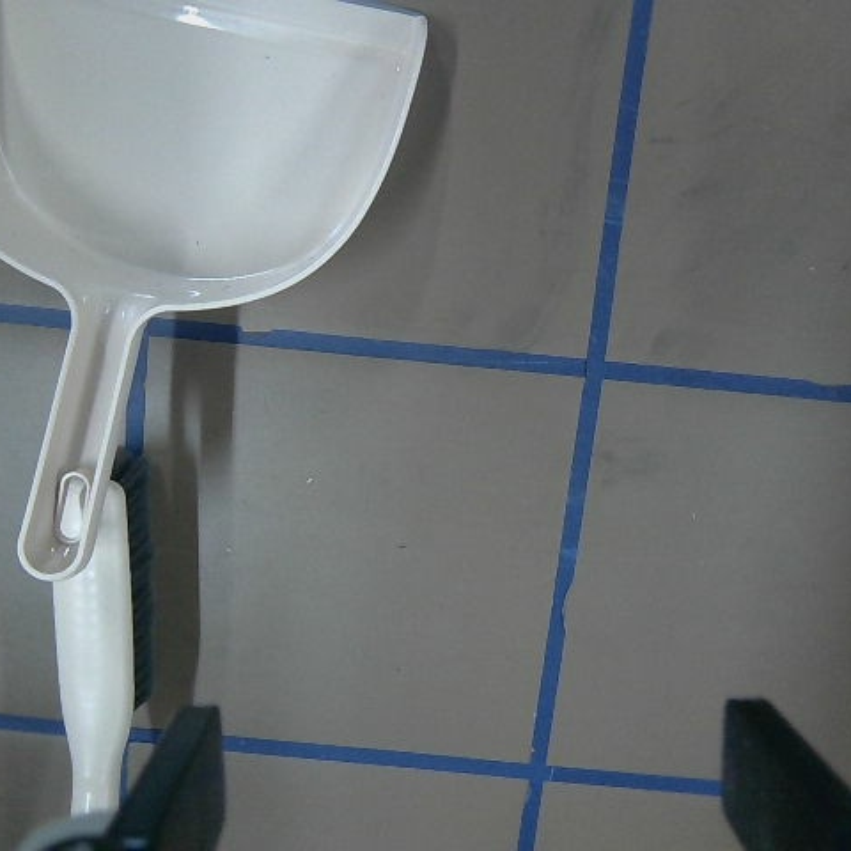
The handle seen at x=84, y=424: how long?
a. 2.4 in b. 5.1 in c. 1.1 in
b. 5.1 in
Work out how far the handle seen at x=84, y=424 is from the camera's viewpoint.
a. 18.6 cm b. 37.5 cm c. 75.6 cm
b. 37.5 cm
